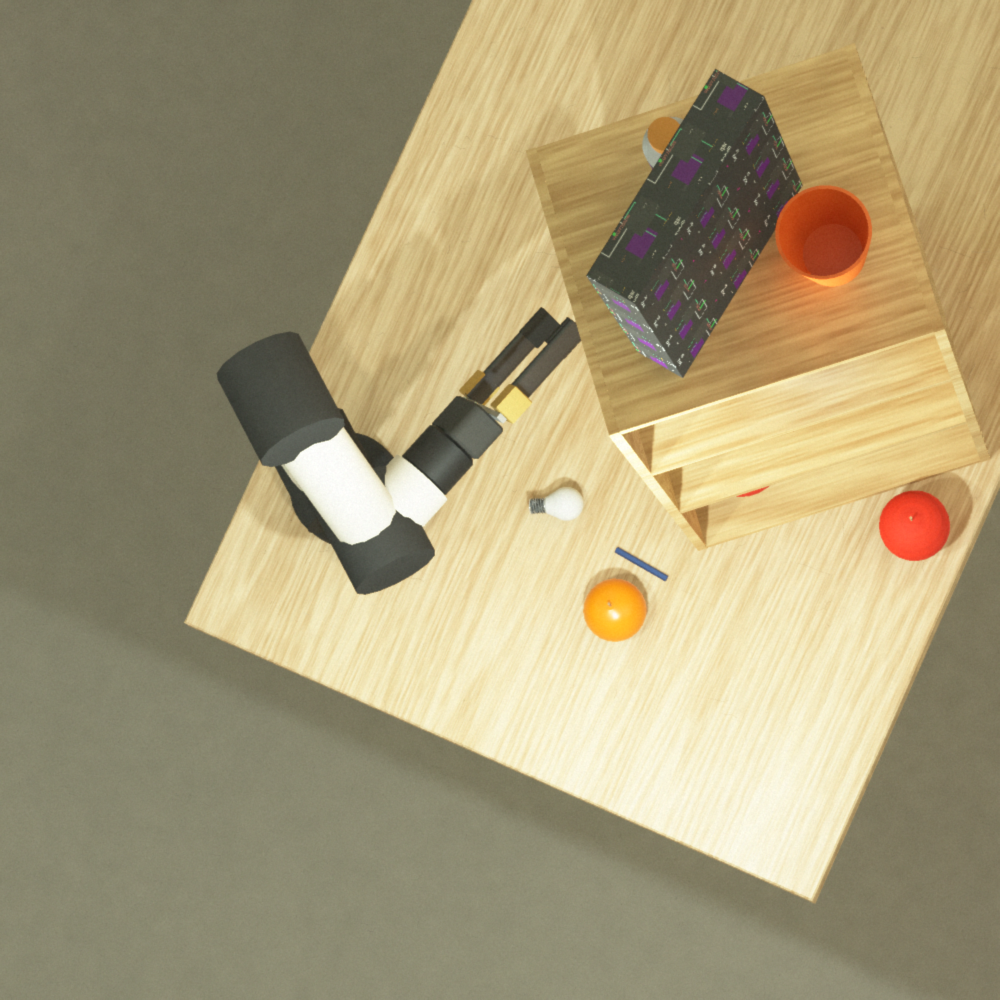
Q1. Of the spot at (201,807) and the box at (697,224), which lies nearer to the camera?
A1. The box at (697,224)

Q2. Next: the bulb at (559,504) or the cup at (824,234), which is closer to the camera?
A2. The cup

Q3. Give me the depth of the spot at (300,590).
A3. 4.29 metres

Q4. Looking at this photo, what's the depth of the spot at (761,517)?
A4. 4.21 metres

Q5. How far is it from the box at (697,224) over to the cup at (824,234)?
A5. 0.26 metres

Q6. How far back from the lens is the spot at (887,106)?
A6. 4.28 metres

